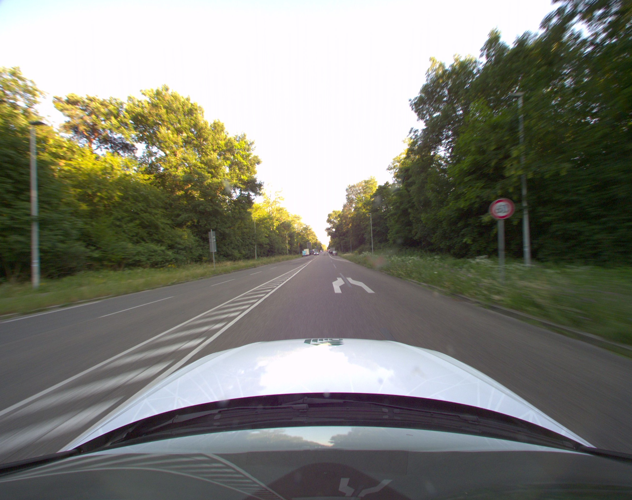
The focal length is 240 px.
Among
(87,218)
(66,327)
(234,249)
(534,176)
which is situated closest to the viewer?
(66,327)

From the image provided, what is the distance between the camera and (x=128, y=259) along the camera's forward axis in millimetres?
18272

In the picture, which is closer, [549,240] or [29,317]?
[29,317]

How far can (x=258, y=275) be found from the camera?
59.9ft

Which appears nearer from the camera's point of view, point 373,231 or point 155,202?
point 155,202

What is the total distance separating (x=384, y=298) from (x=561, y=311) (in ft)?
13.6

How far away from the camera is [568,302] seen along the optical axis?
15.5 ft

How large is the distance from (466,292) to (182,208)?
31038 millimetres

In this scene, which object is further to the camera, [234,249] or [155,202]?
[234,249]

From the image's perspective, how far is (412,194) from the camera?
24298mm

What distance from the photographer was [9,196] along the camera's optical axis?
1225cm

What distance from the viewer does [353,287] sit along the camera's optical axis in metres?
10.4

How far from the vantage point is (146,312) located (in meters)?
7.09

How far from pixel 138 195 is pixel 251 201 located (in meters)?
12.8

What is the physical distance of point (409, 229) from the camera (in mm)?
28678

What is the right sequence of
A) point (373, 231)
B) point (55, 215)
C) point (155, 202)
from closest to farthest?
point (55, 215) → point (155, 202) → point (373, 231)

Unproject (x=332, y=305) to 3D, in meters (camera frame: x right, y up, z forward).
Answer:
(0.35, -1.64, 6.92)

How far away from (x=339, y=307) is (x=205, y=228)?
27842mm

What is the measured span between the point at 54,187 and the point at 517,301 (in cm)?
2442

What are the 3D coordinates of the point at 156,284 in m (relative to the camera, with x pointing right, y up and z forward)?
(-9.58, -2.10, 13.86)

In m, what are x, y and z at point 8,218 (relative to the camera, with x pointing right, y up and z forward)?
(-15.60, 1.46, 11.83)

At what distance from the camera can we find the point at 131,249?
18.8 meters

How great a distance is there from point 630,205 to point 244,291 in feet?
48.1
